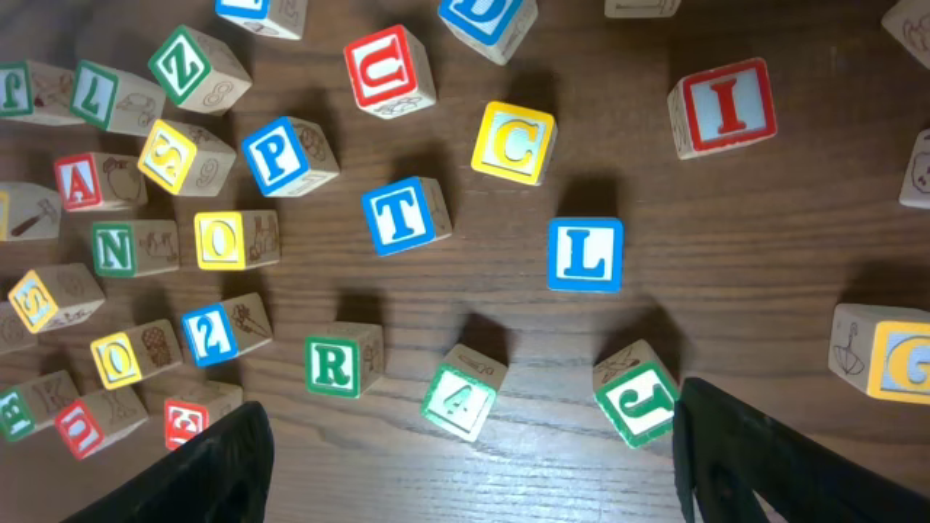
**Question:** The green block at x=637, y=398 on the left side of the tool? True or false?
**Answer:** false

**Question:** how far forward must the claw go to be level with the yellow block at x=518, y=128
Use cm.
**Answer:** 13.0 centimeters from the fingertips.

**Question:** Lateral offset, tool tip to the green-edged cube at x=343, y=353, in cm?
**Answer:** My estimate is 5.8 centimeters left.

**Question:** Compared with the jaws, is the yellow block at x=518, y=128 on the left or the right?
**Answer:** The answer is right.

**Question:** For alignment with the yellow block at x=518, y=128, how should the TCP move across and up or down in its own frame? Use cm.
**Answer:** It's 2.3 centimeters right and 3.9 centimeters up.

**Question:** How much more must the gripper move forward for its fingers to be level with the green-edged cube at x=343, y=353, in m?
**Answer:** 0.119 meters forward.

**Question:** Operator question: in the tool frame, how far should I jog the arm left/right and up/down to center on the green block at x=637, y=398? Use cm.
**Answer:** Move 7.4 centimeters right and 6.4 centimeters down.

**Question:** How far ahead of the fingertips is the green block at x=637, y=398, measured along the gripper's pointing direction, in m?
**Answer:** Estimated 0.084 meters.

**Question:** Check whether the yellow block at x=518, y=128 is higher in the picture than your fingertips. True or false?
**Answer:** True.

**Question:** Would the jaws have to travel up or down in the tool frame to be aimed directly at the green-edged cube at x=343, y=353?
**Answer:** It's down in the gripper's frame.

